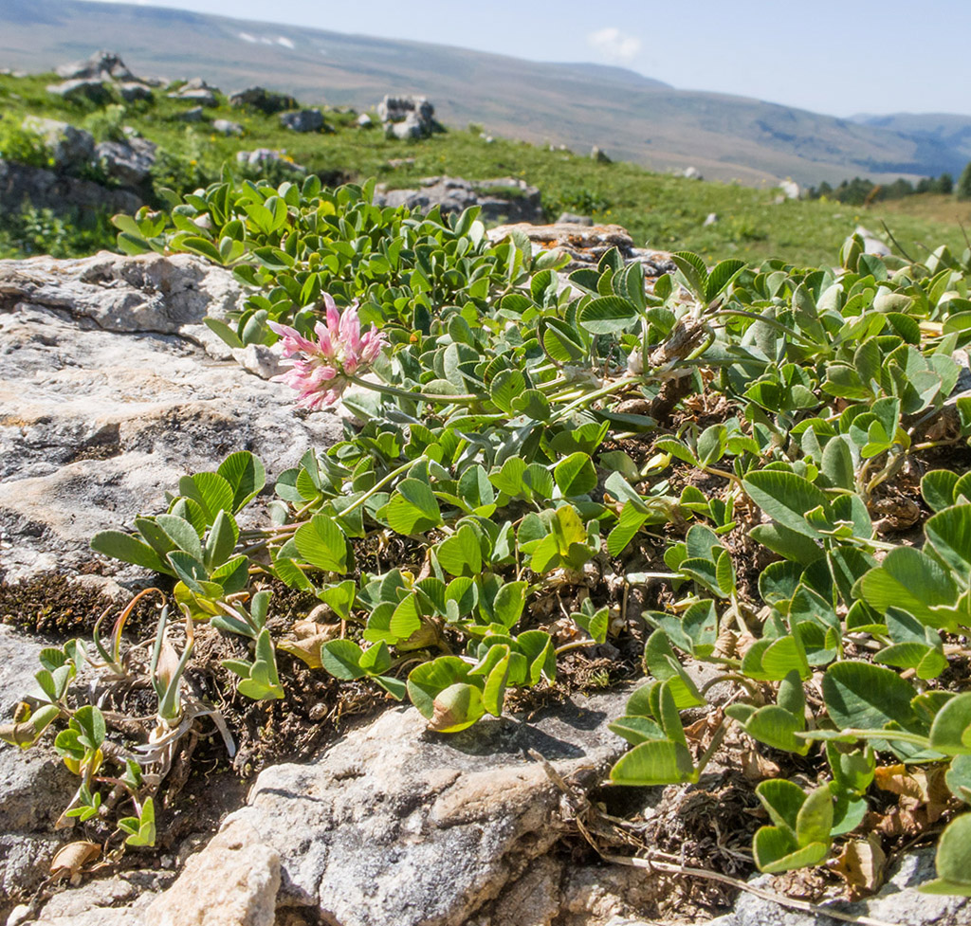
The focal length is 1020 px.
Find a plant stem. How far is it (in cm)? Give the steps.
Pixel: (414, 393)
Edges: (345, 376), (481, 401)
Span in the image = √((481 − 345)² + (401 − 376)²) = 138 px
Physical span ≈ 4.1 cm
Depth = focal length × physical span / span in the image = 1020 × 4.1 / 138 = 30.3 cm
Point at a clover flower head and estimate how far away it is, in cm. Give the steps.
Pixel: (328, 355)
Edges: (292, 389), (373, 325)
Span in the image = √((373 − 292)² + (389 − 325)²) = 103 px
Physical span ≈ 3.0 cm
Depth = focal length × physical span / span in the image = 1020 × 3.0 / 103 = 29.7 cm
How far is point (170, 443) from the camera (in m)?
0.345
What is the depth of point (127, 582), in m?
0.305
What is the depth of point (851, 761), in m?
0.214
